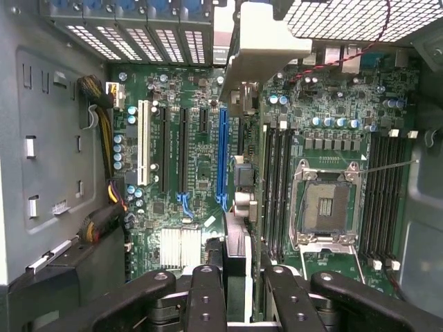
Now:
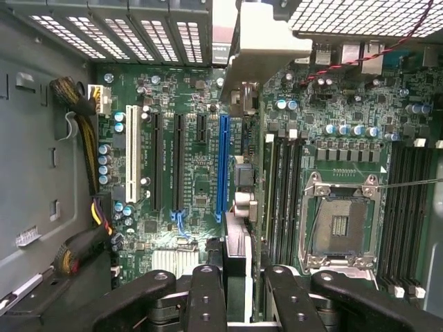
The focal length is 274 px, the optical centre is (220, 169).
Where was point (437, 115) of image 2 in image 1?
[410, 109]
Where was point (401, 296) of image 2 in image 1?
[379, 268]
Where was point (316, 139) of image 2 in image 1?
[304, 130]
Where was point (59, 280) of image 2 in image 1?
[84, 246]
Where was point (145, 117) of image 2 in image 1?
[154, 111]
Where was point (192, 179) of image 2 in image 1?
[195, 165]
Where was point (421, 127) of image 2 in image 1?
[397, 120]
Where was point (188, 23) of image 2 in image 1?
[194, 32]
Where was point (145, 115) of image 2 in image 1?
[155, 109]
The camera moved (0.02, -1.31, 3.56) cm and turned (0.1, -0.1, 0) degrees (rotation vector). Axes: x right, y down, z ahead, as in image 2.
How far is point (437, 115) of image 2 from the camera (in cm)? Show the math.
Match in image 1: (410, 109)
Lens distortion: small
Corrected for the turn = (410, 109) rotated by (-0.1, 0.1, 0) degrees = (411, 109)
Parallax in x = 411 - 437 = -26 px
Pixels from centre = 411 - 220 = 191 px
Depth = (focal length * move right - pixels from centre * move ahead) / parallax = (274 * 0.02 - 191 * 3.56) / (-26) = (5.48 - 679.96) / (-26) = -674.48 / (-26) = 25.9 cm
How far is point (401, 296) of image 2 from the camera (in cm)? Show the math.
Match in image 1: (379, 268)
Lens distortion: small
Corrected for the turn = (379, 268) rotated by (-0.1, 0.1, 0) degrees = (380, 269)
Parallax in y = 269 - 296 = -27 px
Pixels from centre = 269 - 169 = 100 px
Depth = (focal length * move down - pixels from centre * move ahead) / parallax = (274 * (-1.31) - 100 * 3.56) / (-27) = (-358.94 - 356) / (-27) = -714.94 / (-27) = 26.5 cm
